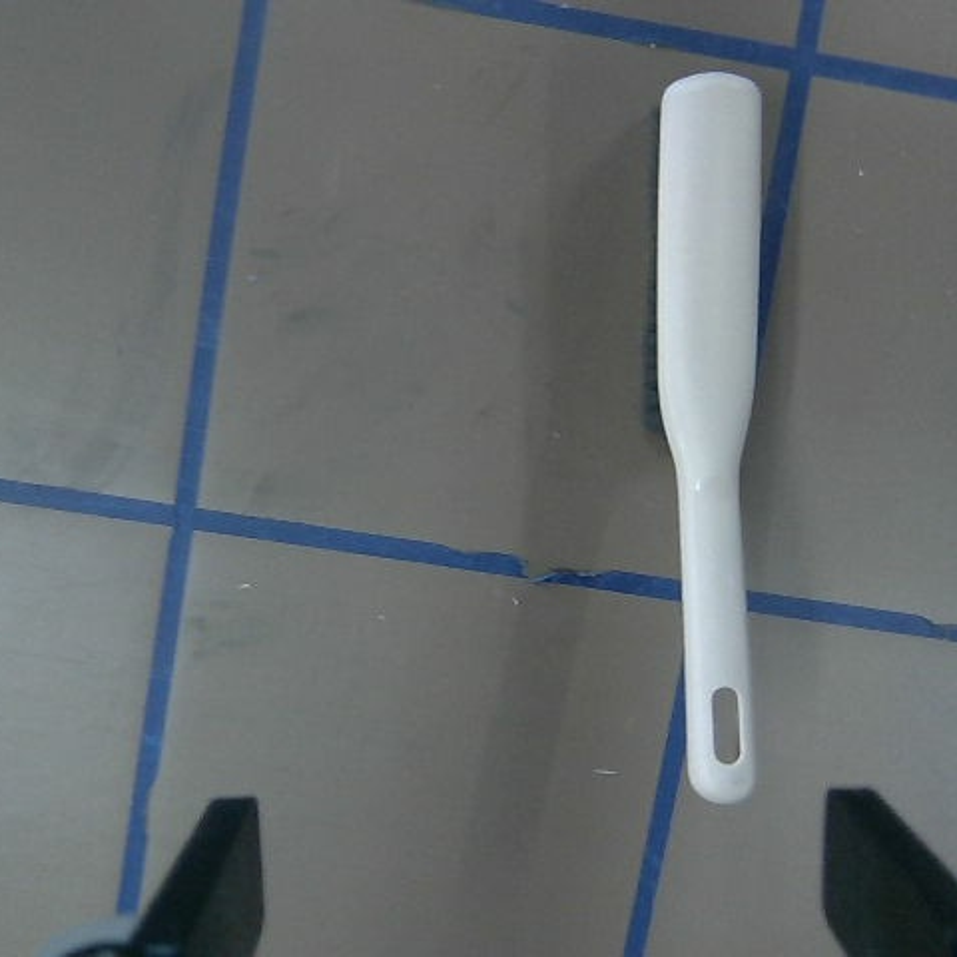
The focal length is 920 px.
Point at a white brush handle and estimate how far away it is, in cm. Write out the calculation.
Pixel: (710, 118)
Edge pixels: (703, 794), (710, 74)
Size in the image = sqrt((710 - 703)^2 + (794 - 74)^2) = 720 px
Actual size: about 26.9 cm
Depth = focal length * actual size / size in the image = 920 * 26.9 / 720 = 34.4 cm
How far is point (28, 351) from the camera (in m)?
0.40
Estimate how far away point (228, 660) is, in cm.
41.9
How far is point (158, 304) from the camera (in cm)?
40.1
